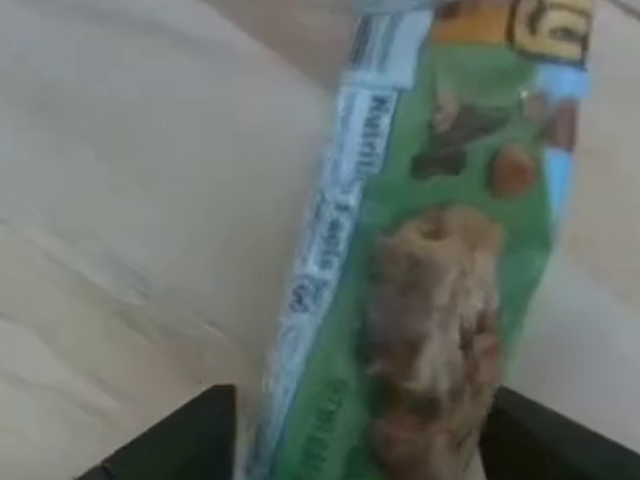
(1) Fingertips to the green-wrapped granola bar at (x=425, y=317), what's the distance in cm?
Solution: around 3.0 cm
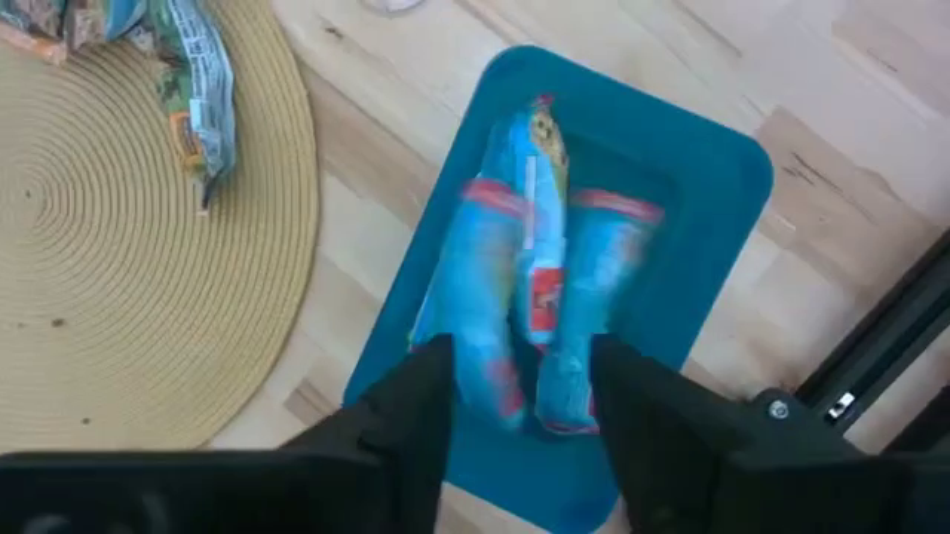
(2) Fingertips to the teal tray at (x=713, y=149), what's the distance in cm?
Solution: around 14.7 cm
